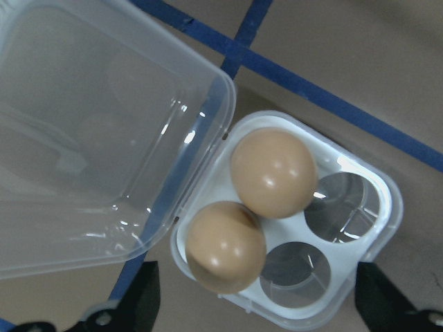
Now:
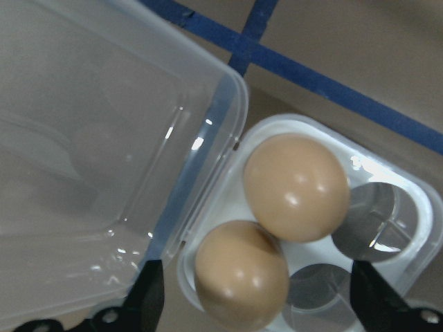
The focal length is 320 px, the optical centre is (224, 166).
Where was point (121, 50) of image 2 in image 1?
[128, 49]
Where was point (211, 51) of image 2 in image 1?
[207, 54]
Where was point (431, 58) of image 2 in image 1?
[398, 67]
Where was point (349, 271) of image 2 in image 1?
[319, 248]
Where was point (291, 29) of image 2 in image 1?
[277, 37]
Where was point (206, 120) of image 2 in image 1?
[200, 113]
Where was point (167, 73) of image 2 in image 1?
[167, 71]
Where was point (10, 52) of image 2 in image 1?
[28, 47]
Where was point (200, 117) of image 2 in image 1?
[195, 110]
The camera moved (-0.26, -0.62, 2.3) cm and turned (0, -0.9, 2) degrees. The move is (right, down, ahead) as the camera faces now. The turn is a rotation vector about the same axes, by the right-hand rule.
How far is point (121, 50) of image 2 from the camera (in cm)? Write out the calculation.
In image 1: (128, 49)
Lens distortion: small
With the camera's turn undone = (128, 49) rotated by (0, 0.9, -2) degrees = (129, 53)
Parallax in x = 129 − 121 = 8 px, too small to triangulate
Depth by eye ≈ 15.9 cm
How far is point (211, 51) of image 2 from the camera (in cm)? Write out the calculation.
In image 1: (207, 54)
Lens distortion: small
With the camera's turn undone = (207, 54) rotated by (0, 0.9, -2) degrees = (208, 55)
Parallax in y = 55 − 51 = 4 px, too small to triangulate
Depth by eye ≈ 16.0 cm
